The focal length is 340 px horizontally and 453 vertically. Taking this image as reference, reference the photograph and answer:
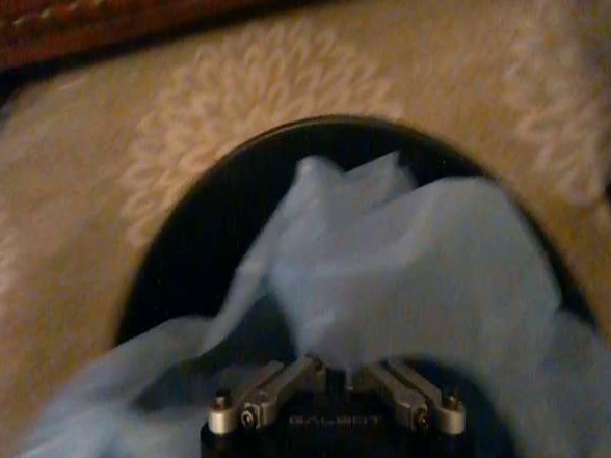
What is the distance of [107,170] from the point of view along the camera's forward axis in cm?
55.5

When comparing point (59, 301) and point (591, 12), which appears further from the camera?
point (591, 12)

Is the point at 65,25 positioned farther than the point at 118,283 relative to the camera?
Yes

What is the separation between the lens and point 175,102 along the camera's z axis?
59.5 cm

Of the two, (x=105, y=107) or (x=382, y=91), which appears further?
(x=105, y=107)

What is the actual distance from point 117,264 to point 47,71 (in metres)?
0.41

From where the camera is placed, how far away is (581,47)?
1.777 feet

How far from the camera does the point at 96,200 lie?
21.05 inches

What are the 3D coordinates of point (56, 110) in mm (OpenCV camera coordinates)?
(-461, -164, 627)

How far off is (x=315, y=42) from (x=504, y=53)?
1.035ft

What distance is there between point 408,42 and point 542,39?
0.21 meters

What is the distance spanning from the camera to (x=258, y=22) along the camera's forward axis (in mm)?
647

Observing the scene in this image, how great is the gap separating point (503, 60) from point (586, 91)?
0.398 ft

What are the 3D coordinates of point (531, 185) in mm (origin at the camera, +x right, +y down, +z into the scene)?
(311, -45, 461)

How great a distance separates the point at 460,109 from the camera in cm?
52.2

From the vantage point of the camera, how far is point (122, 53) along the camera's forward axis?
66.2 cm

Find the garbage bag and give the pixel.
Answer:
(428, 276)

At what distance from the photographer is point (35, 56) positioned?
0.55 m
